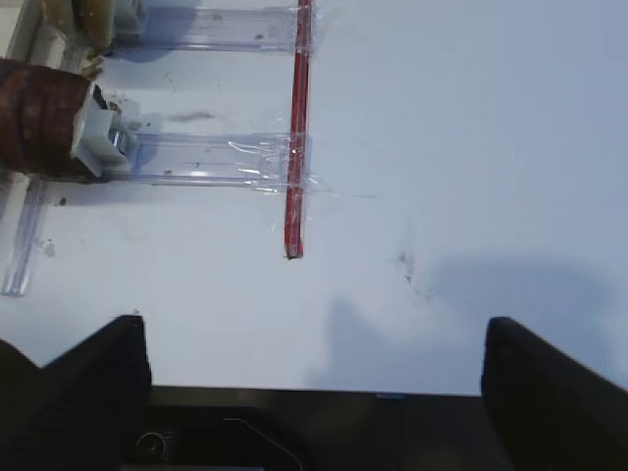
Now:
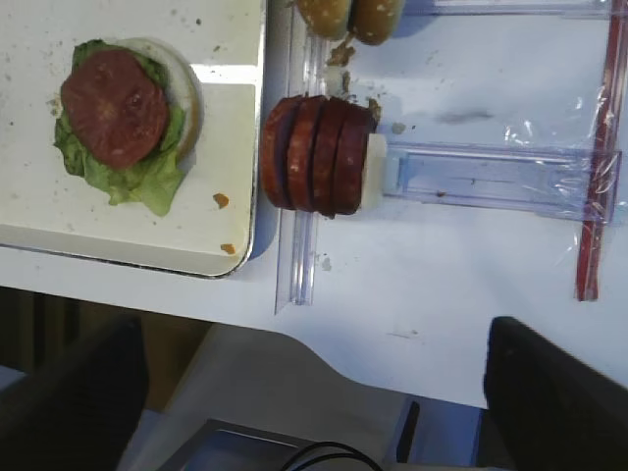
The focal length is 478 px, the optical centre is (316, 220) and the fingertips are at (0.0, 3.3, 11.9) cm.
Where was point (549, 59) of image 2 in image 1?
[254, 80]
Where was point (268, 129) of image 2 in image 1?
out of view
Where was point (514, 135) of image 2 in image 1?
[230, 130]
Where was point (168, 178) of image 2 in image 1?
out of view
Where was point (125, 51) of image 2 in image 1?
out of view
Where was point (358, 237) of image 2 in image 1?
[88, 221]
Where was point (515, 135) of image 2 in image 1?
[231, 130]
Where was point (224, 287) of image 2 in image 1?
out of view
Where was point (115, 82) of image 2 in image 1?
out of view
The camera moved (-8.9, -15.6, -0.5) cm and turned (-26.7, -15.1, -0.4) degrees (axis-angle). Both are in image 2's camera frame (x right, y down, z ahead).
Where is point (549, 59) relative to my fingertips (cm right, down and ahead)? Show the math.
In image 1: (254, 80)
Lens distortion: small
With the camera's turn undone = (254, 80) rotated by (26.7, 15.1, 0.4) degrees = (386, -228)
Disparity in y = -228 - 59 = -287 px
Pixels from centre = -228 - 220 = -448 px
Depth = (focal length * move down - pixels from centre * move ahead) / disparity = (478 * (-15.6) - (-448) * (-0.5)) / (-287) = (-7456.8 - 224) / (-287) = -7680.8 / (-287) = 26.8 cm
Right of the camera ~ 12.9 cm
Down from the camera ~ -8.9 cm
Offset = (right, down, depth) - fingertips = (12.9, -8.9, 26.8) - (0.0, 3.3, 11.9) = (12.9, -12.2, 14.9) cm
Is that point where the fingertips would close? no
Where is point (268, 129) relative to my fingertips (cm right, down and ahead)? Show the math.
In image 1: out of view, so can't triangulate
Depth by eye ~ 24.5 cm
Right of the camera = (x - centre x) * depth / focal length = (268 - 316) * 24.5 / 478 = -2.5 cm
Down from the camera = (y - centre y) * depth / focal length = (129 - 220) * 24.5 / 478 = -4.7 cm
Offset = (right, down, depth) - fingertips = (-2.5, -4.7, 24.5) - (0.0, 3.3, 11.9) = (-2.5, -8.0, 12.6) cm
Is that point where the fingertips would close? no
